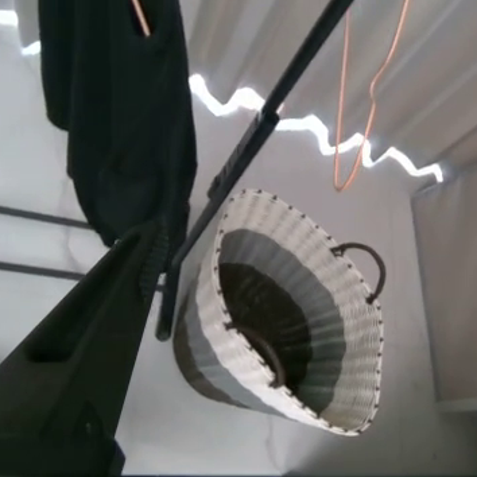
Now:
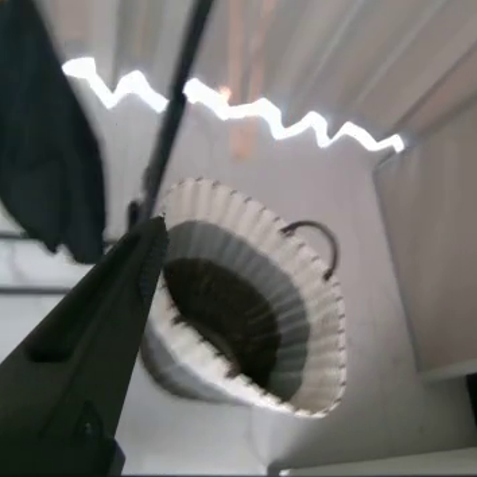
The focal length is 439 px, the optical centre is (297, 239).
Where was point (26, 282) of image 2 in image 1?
[76, 268]
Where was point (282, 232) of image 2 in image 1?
[331, 251]
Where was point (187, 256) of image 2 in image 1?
[232, 262]
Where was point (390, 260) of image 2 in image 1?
[419, 287]
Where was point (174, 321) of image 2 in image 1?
[226, 326]
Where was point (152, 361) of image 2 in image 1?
[190, 360]
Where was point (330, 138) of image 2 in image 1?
[374, 159]
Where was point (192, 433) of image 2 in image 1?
[215, 433]
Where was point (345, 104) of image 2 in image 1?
[393, 129]
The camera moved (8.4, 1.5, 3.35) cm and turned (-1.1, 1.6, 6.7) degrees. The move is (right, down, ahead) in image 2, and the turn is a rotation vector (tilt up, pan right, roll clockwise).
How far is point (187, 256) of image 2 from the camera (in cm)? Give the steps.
Same point in image 1: (232, 262)
Lens distortion: small
Corrected for the turn = (232, 262) rotated by (1.1, -1.6, -6.7) degrees = (222, 262)
Disparity in x = 222 - 187 = 35 px
Pixels from centre = 222 - 297 = -75 px
Depth = (focal length * move right - pixels from centre * move ahead) / disparity = (439 * 8.4 - (-75) * 3.35) / 35 = (3687.6 - (-251.25)) / 35 = 3938.85 / 35 = 112.5 cm
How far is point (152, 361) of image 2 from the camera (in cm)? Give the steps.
Same point in image 1: (190, 360)
Lens distortion: small
Corrected for the turn = (190, 360) rotated by (1.1, -1.6, -6.7) degrees = (192, 364)
Disparity in x = 192 - 152 = 40 px
Pixels from centre = 192 - 297 = -105 px
Depth = (focal length * move right - pixels from centre * move ahead) / disparity = (439 * 8.4 - (-105) * 3.35) / 40 = (3687.6 - (-351.75)) / 40 = 4039.35 / 40 = 101.0 cm
